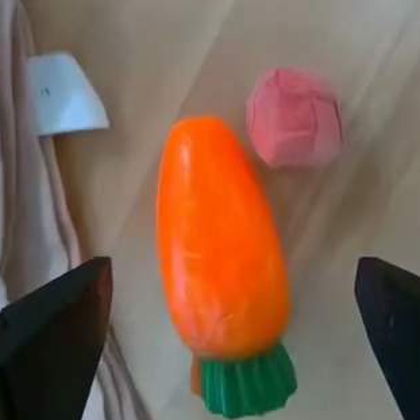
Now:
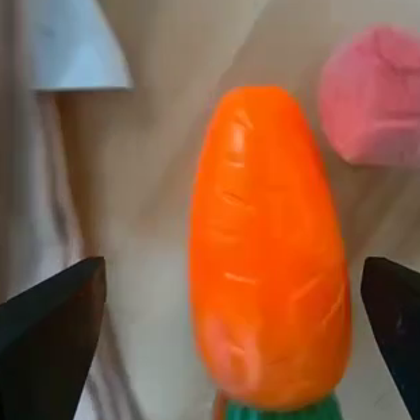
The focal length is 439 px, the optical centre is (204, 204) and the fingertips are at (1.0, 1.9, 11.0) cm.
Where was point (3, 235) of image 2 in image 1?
[19, 248]
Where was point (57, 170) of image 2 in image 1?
[57, 193]
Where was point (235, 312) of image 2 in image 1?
[196, 289]
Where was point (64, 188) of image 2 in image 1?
[63, 206]
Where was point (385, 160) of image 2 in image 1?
[292, 160]
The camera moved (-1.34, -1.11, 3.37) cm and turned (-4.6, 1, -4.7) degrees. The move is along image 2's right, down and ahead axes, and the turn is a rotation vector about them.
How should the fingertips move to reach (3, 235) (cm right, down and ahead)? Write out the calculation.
Match in image 1: (19, 248)
Lens distortion: small
With the camera's turn undone = (19, 248) rotated by (4.6, -1, 4.7) degrees = (9, 197)
Shift in y = 197 - 235 = -38 px
Pixels from centre = 197 - 204 = -7 px
Depth = (focal length × move down - pixels from centre × move ahead) / shift = (439 × (-1.11) - (-7) × 3.37) / (-38) = (-487.29 - (-23.59)) / (-38) = -463.7 / (-38) = 12.2 cm
Right of the camera = (x - centre x) × depth / focal length = (3 - 204) × 12.2 / 439 = -5.6 cm
Down from the camera = (y - centre y) × depth / focal length = (235 - 204) × 12.2 / 439 = 0.9 cm
From the fingertips = (right, down, depth) - fingertips = (-5.6, 0.9, 12.2) - (1.0, 1.9, 11.0) = (-6.6, -1.0, 1.2) cm
Between the fingers? no
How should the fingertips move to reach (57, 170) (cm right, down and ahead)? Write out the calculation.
Match in image 1: (57, 193)
Lens distortion: small
With the camera's turn undone = (57, 193) rotated by (4.6, -1, 4.7) degrees = (50, 145)
Shift in y = 145 - 170 = -25 px
Pixels from centre = 145 - 204 = -59 px
Depth = (focal length × move down - pixels from centre × move ahead) / shift = (439 × (-1.11) - (-59) × 3.37) / (-25) = (-487.29 - (-198.83)) / (-25) = -288.46 / (-25) = 11.5 cm
Right of the camera = (x - centre x) × depth / focal length = (57 - 204) × 11.5 / 439 = -3.9 cm
Down from the camera = (y - centre y) × depth / focal length = (170 - 204) × 11.5 / 439 = -0.9 cm
From the fingertips = (right, down, depth) - fingertips = (-3.9, -0.9, 11.5) - (1.0, 1.9, 11.0) = (-4.9, -2.8, 0.5) cm
Between the fingers? no
